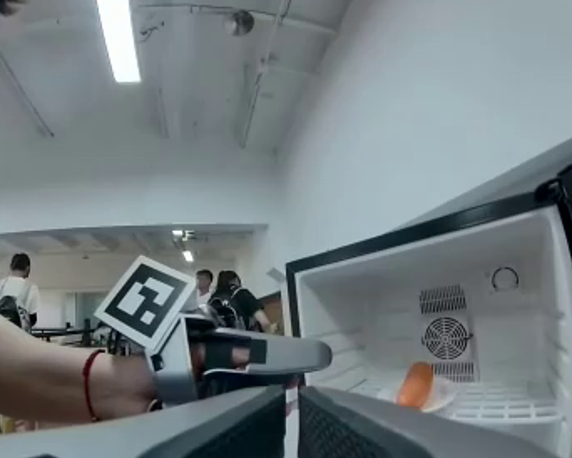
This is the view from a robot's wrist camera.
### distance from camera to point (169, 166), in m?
2.727 metres.

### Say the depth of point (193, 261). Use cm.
461.3 centimetres.

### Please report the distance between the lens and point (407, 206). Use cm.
115.6 centimetres.

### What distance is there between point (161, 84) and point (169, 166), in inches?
35.4 inches.

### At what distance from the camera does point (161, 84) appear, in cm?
212.4 centimetres.

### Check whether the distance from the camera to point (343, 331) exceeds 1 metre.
No.

